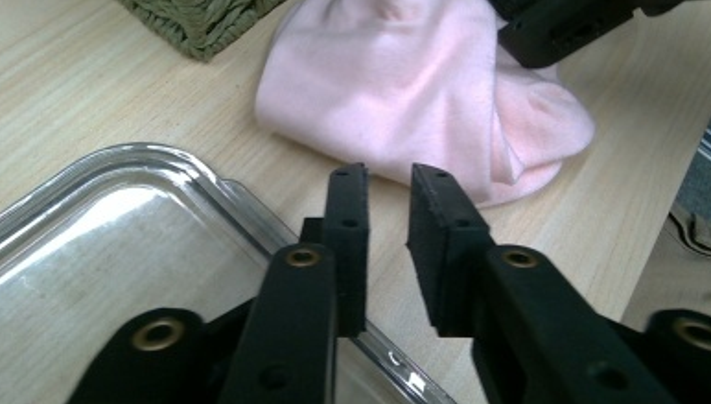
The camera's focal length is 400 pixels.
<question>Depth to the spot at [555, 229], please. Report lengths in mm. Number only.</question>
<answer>150</answer>
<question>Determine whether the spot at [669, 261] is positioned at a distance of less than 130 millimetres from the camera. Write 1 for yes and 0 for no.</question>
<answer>0</answer>
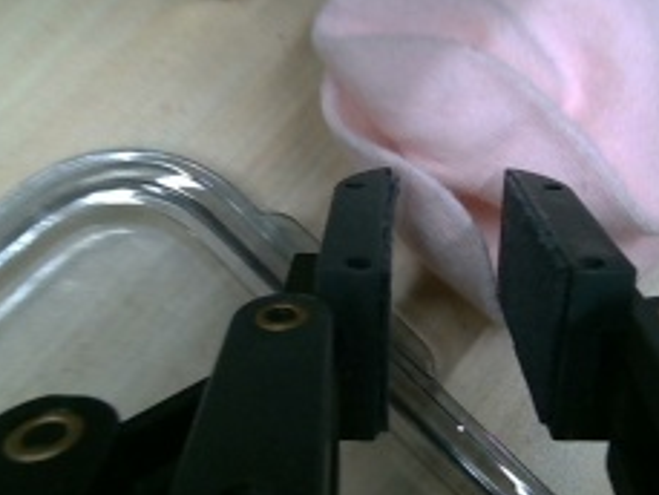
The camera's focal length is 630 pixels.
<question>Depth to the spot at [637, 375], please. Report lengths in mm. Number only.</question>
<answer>68</answer>
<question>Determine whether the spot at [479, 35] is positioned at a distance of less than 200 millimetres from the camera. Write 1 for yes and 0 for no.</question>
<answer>1</answer>
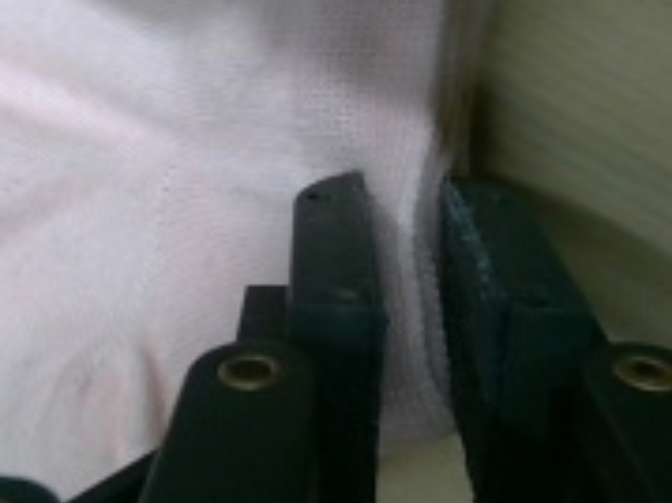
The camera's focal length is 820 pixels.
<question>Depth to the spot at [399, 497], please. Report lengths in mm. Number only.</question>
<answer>121</answer>
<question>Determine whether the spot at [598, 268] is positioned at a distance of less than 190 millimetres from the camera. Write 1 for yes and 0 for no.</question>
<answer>1</answer>
